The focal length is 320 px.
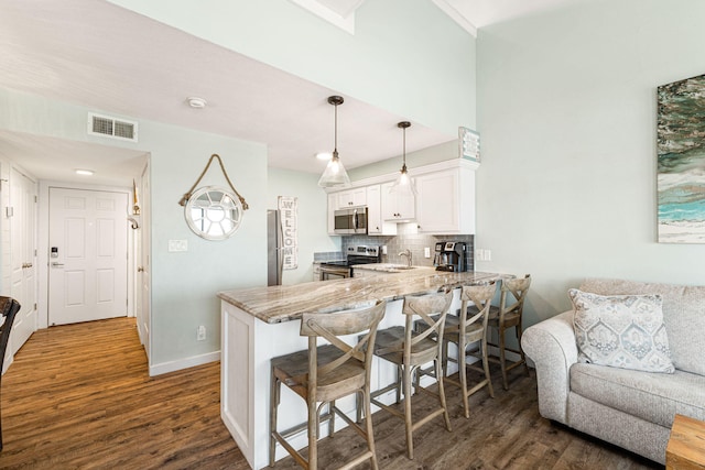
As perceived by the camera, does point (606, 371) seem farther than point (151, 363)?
No

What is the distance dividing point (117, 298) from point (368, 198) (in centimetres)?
440

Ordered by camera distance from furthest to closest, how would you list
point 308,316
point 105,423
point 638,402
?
point 105,423, point 638,402, point 308,316

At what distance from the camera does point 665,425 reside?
1.73 meters

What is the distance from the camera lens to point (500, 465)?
183cm

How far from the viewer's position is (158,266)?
9.83 ft

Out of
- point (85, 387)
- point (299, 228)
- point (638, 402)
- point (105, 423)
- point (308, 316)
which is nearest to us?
point (308, 316)

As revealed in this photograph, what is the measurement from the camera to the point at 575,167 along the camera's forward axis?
2.89 metres

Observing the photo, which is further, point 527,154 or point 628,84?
point 527,154

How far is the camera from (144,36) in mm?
1726

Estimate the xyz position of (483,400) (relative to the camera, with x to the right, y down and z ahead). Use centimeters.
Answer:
(105, 132, 255)

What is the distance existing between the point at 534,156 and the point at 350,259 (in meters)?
3.13

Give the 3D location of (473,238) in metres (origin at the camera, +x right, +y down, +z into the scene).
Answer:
(1.40, 0.04, 3.68)

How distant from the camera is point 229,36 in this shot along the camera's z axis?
6.02 feet

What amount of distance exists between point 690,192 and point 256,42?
3.19 meters

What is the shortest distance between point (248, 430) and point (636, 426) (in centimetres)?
224

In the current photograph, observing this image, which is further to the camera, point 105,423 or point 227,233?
point 227,233

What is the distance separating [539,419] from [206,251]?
10.6ft

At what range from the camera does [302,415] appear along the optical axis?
1.98m

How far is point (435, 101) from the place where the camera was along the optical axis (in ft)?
10.3

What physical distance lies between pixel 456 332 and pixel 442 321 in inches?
21.1

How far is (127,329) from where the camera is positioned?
4.59 metres

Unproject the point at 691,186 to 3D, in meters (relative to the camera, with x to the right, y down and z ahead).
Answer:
(2.46, -0.35, 2.31)
